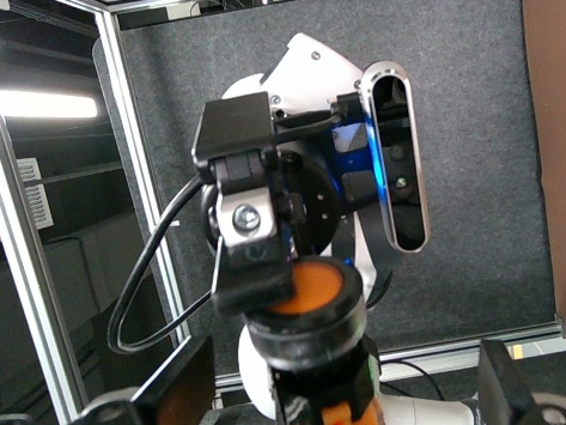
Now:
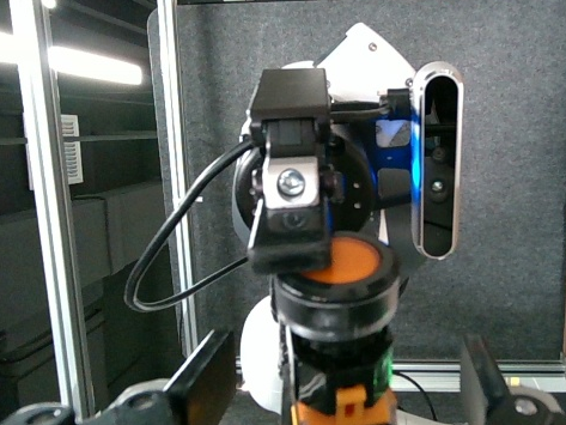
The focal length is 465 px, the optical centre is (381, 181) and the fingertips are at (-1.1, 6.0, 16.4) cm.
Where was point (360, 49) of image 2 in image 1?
[304, 59]
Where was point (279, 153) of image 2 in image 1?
[231, 190]
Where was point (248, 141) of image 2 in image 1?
[200, 179]
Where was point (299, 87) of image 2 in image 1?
[242, 119]
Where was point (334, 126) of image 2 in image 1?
[287, 145]
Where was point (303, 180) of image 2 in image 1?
[257, 213]
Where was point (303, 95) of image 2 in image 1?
[246, 126]
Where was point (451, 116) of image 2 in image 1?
[402, 114]
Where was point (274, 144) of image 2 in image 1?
[224, 181]
